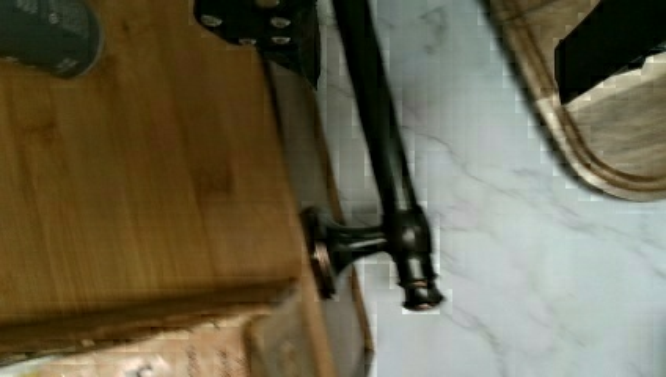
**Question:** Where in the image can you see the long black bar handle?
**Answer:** (382, 142)

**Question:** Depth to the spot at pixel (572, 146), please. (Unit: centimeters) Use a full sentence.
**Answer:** From where the picture was taken, the spot at pixel (572, 146) is about 31.6 centimetres away.

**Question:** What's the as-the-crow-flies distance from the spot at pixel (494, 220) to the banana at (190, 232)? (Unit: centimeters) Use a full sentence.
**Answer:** I don't see any banana in this image.

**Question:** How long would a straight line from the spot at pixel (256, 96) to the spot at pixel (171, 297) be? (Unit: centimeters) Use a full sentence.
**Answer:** The actual distance between the spot at pixel (256, 96) and the spot at pixel (171, 297) is close to 10.8 centimetres.

